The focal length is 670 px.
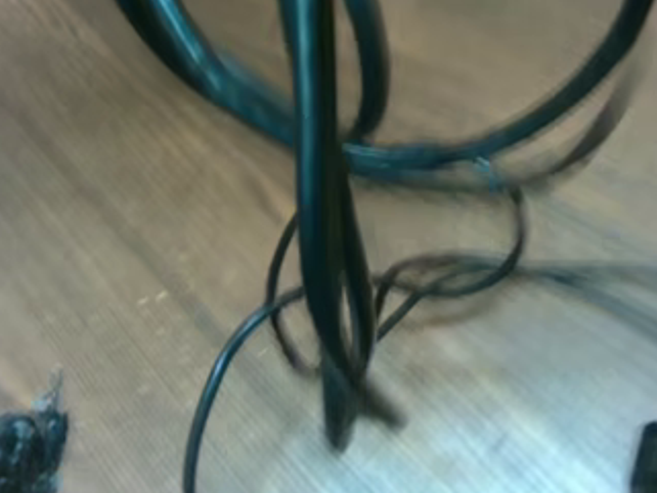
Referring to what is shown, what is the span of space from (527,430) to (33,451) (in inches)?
9.69

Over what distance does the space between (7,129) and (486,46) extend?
11.87 inches

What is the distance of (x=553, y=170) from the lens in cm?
34.0

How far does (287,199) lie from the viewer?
363 millimetres

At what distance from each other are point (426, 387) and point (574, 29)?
224 mm

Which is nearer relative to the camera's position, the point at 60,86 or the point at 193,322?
the point at 193,322

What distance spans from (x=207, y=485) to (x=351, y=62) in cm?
24.5

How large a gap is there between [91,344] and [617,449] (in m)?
0.255

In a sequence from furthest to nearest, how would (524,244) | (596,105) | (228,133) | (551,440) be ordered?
(228,133)
(596,105)
(524,244)
(551,440)

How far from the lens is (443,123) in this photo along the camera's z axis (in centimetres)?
36.4

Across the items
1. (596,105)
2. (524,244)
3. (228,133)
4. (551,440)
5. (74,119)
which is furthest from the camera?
(74,119)

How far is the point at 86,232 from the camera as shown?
37.8 centimetres

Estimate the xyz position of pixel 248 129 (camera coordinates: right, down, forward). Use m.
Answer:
(-0.046, -0.068, 0.386)

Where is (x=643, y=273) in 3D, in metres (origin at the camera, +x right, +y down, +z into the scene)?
(0.149, 0.012, 0.309)

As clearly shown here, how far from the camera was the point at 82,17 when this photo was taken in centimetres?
45.5

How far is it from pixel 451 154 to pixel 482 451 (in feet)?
0.487

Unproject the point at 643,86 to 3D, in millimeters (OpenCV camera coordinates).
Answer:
(172, -87, 350)

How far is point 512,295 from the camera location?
0.316 metres

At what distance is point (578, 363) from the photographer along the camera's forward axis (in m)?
0.298

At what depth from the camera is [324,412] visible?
12.25 inches

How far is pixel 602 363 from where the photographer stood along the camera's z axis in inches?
11.66

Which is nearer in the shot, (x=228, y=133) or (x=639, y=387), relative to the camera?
(x=639, y=387)

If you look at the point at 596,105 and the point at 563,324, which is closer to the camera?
the point at 563,324
